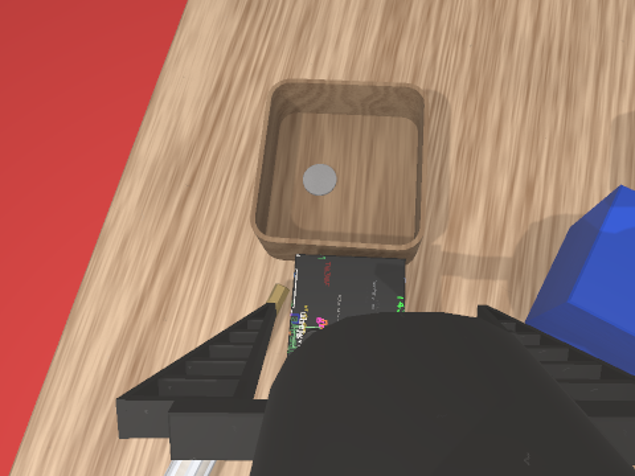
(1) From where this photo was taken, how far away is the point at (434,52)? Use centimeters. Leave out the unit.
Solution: 32.7
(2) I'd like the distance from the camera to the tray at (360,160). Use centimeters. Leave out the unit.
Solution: 30.5
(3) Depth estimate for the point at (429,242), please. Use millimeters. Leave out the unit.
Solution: 289
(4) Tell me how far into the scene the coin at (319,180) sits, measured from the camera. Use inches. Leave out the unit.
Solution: 11.8
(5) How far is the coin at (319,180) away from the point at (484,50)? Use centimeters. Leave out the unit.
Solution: 13.7
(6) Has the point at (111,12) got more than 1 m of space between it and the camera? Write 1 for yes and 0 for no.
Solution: 1
